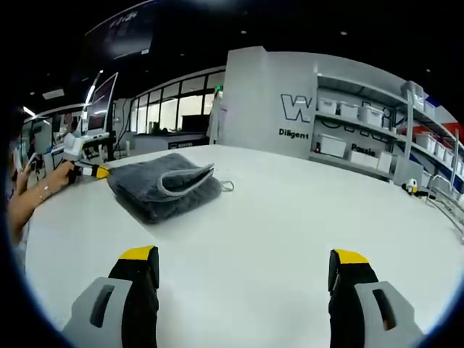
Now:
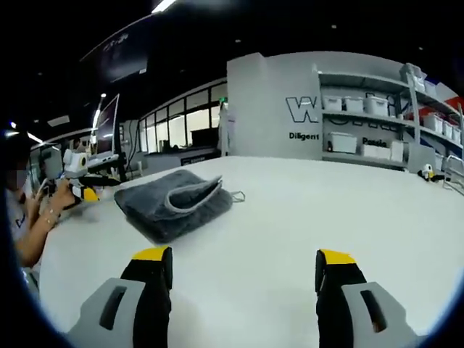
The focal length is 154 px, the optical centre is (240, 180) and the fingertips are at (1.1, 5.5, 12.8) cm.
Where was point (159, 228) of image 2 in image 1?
[149, 210]
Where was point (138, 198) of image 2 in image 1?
[129, 178]
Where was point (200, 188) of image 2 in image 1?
[192, 174]
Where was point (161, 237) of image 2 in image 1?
[150, 218]
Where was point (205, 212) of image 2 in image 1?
[194, 197]
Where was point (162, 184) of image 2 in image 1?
[155, 166]
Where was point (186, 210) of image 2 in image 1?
[177, 193]
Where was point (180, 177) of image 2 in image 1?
[172, 160]
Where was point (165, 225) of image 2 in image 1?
[155, 207]
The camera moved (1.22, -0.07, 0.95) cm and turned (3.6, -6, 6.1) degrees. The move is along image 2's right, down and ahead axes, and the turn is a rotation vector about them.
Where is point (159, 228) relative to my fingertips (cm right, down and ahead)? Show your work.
Same point in image 1: (149, 210)
Lens distortion: noticeable, but triangulation still works here
Without the rotation = (149, 210) rotated by (-3.6, 6, -6.1) degrees = (172, 227)
Parallax in x = 172 - 159 = 13 px
Pixels from centre = 172 - 240 = -68 px
Depth = (focal length * move right - pixels from centre * move ahead) / parallax = (154 * 1.22 - (-68) * 0.95) / 13 = (187.88 - (-64.6)) / 13 = 252.48 / 13 = 19.4 cm
Right of the camera ~ -11.7 cm
Down from the camera ~ 7.0 cm
Offset = (right, down, depth) - fingertips = (-11.7, 7.0, 19.4) - (1.1, 5.5, 12.8) = (-12.8, 1.5, 6.6) cm
Would the fingertips close on that exact spot? no
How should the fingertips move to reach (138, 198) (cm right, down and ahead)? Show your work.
Same point in image 1: (129, 178)
Lens distortion: too large to triangulate
Depth ~ 24.0 cm
Right of the camera ~ -19.2 cm
Down from the camera ~ 3.2 cm
Offset = (right, down, depth) - fingertips = (-19.2, 3.2, 24.0) - (1.1, 5.5, 12.8) = (-20.3, -2.3, 11.2) cm
Would the fingertips close on that exact spot? no
